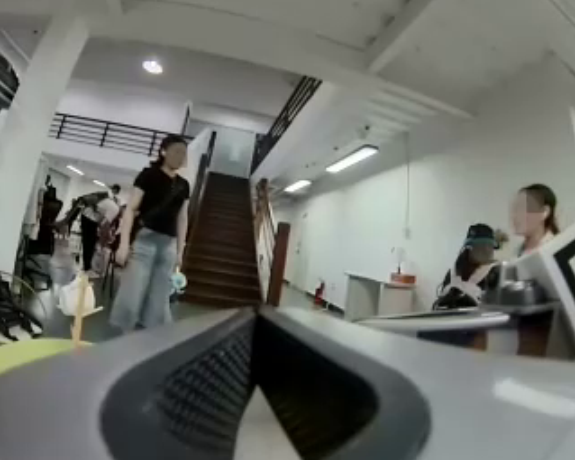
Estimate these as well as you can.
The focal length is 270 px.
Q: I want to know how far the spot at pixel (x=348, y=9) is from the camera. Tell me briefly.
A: Looks like 1.47 meters.
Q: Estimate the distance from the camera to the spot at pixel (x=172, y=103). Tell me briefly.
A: Somewhere near 6.37 meters.
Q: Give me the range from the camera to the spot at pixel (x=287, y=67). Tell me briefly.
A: Roughly 1.84 meters.
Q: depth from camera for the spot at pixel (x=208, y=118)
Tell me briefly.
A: It's about 6.46 meters away.
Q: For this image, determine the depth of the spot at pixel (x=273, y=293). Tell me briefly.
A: Somewhere near 3.61 meters.
